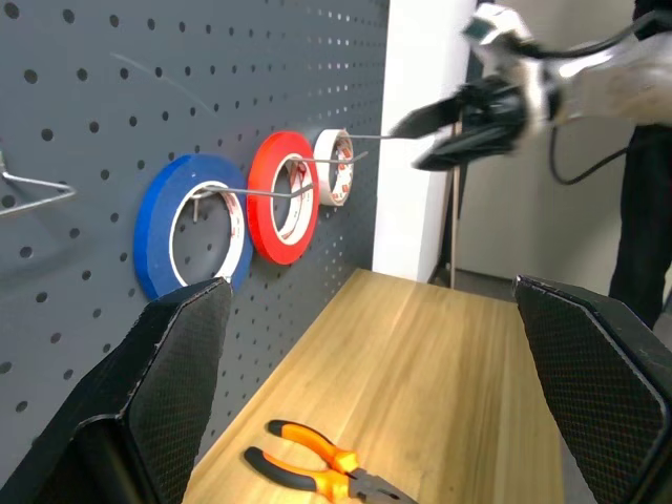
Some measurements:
**Looking at this photo, what's the depth of the spot at <97, 182>?
(a) 14.6 inches
(b) 8.6 inches**
(b) 8.6 inches

**How much distance lies between the spot at <200, 50> and the spot at <555, 69>, point to point?
(a) 21.6 inches
(b) 10.6 inches
(c) 30.7 inches
(d) 15.1 inches**
(b) 10.6 inches

**Out of the spot at <310, 56> and the spot at <555, 69>, which is closer in?
(a) the spot at <310, 56>
(b) the spot at <555, 69>**
(b) the spot at <555, 69>

**Of the spot at <240, 48> and the spot at <495, 340>, which lies nearer to the camera?
(a) the spot at <495, 340>
(b) the spot at <240, 48>**
(b) the spot at <240, 48>

**How much distance separates the camera from the spot at <200, 50>?
(a) 1.6 inches
(b) 5.7 inches
(c) 10.5 inches
(d) 3.1 inches**
(c) 10.5 inches

**How far into the scene is the spot at <317, 196>, counting from the camera?
(a) 9.9 inches
(b) 29.0 inches
(c) 17.0 inches
(d) 49.7 inches**
(c) 17.0 inches

**What distance separates the spot at <97, 182> from the spot at <240, 48>?
(a) 6.0 inches
(b) 12.1 inches**
(a) 6.0 inches

